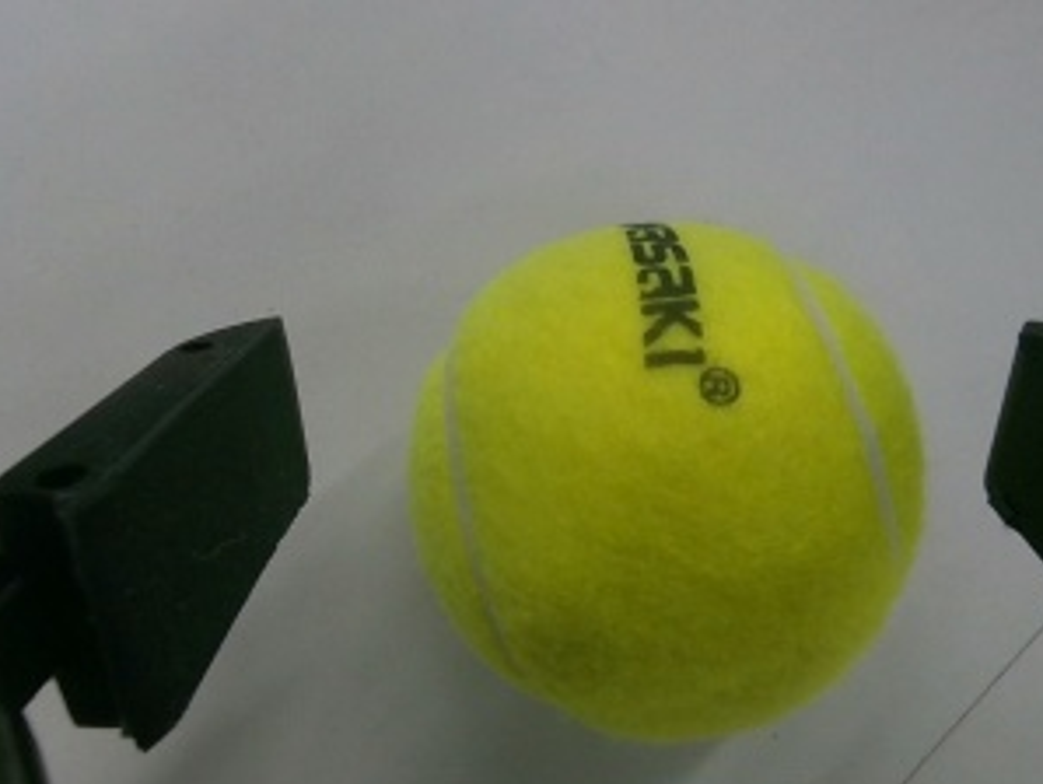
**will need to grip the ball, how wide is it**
5.8 cm.

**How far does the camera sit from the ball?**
7.1 cm.

